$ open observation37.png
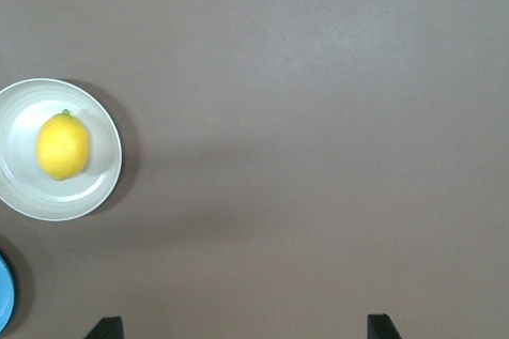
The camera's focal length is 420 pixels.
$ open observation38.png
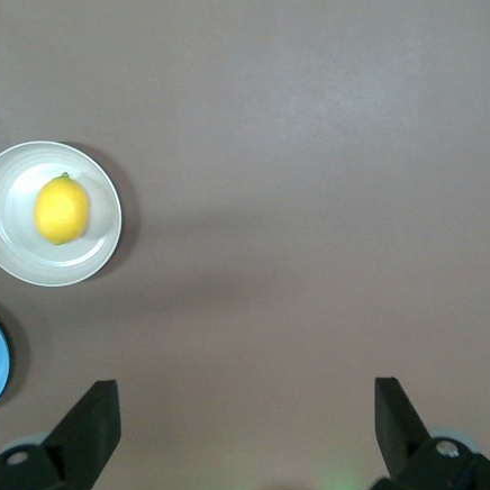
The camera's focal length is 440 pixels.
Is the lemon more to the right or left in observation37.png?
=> left
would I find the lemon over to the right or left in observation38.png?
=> left
